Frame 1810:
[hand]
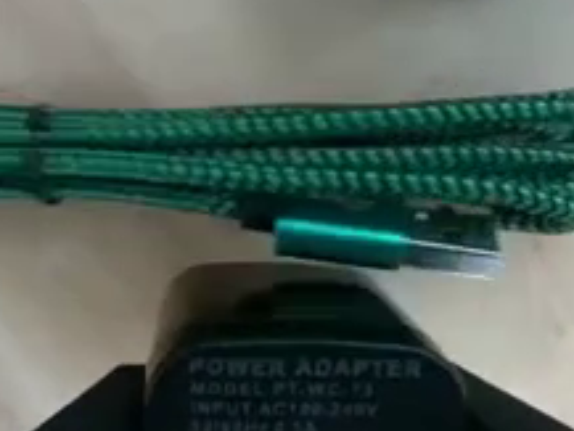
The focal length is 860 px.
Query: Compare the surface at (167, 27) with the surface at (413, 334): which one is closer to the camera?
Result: The surface at (413, 334).
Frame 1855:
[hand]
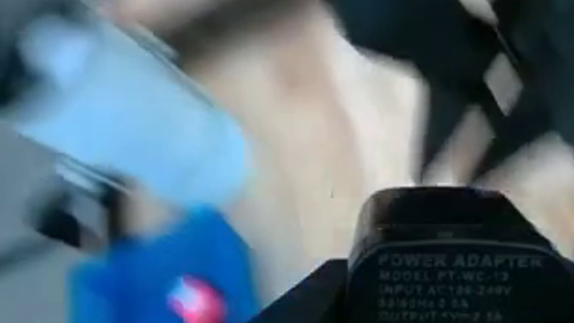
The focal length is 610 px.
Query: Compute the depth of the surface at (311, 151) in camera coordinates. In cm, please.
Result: About 54.4 cm.
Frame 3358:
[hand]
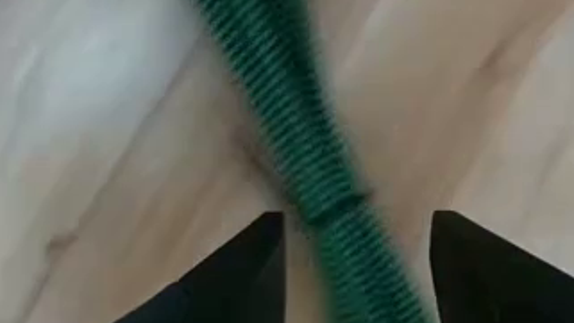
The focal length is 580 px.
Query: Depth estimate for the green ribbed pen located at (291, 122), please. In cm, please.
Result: About 13.4 cm.
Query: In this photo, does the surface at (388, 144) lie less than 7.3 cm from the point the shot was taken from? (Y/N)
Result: N.
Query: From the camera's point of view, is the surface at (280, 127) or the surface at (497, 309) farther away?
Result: The surface at (280, 127).
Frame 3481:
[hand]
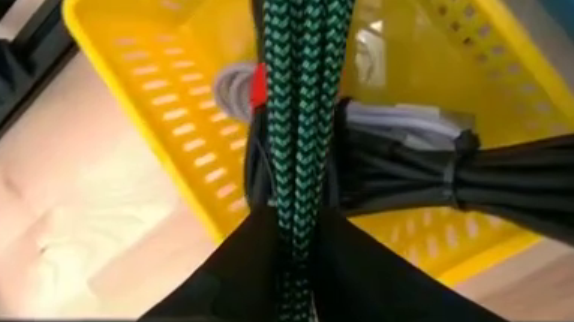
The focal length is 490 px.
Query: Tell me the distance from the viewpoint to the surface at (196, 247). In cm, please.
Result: About 23.7 cm.
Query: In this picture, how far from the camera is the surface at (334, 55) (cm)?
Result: About 8.2 cm.
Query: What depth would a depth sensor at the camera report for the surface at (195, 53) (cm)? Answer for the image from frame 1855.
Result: About 66.8 cm.
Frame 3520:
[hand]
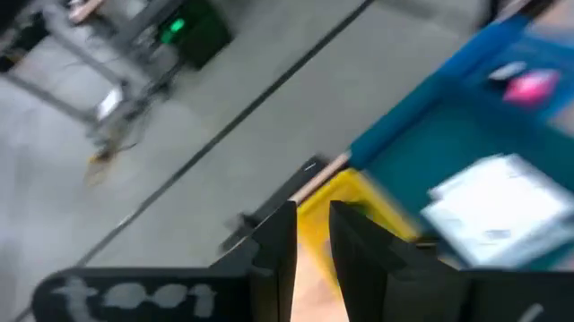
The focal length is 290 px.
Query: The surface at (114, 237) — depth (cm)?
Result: About 209.4 cm.
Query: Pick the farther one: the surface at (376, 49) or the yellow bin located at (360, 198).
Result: The surface at (376, 49).
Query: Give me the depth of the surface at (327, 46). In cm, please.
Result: About 191.2 cm.
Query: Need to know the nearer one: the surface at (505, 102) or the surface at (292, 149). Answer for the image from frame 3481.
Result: The surface at (292, 149).
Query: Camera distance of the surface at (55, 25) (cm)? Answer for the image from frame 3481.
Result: About 21.7 cm.
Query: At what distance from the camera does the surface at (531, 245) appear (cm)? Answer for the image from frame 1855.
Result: About 7.7 cm.
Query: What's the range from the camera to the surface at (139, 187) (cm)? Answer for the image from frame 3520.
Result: About 222.7 cm.
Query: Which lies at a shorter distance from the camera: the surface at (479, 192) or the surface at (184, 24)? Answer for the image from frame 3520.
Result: The surface at (479, 192).
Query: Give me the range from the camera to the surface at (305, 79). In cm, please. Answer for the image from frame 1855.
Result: About 58.2 cm.
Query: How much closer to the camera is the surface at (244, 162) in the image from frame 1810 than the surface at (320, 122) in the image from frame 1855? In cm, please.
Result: 44.5 cm.
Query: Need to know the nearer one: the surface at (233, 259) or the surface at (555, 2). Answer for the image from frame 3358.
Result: The surface at (233, 259).
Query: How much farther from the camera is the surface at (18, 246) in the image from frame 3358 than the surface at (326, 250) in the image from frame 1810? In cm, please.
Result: 3.2 cm.
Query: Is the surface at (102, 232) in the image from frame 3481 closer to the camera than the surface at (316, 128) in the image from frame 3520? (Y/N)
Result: Y.
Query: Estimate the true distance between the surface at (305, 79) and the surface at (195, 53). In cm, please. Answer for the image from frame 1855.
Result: About 14.6 cm.
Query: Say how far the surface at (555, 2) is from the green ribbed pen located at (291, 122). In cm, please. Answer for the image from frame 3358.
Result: About 8.0 cm.
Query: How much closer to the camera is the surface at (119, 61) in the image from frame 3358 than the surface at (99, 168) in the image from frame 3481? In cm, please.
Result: 10.5 cm.
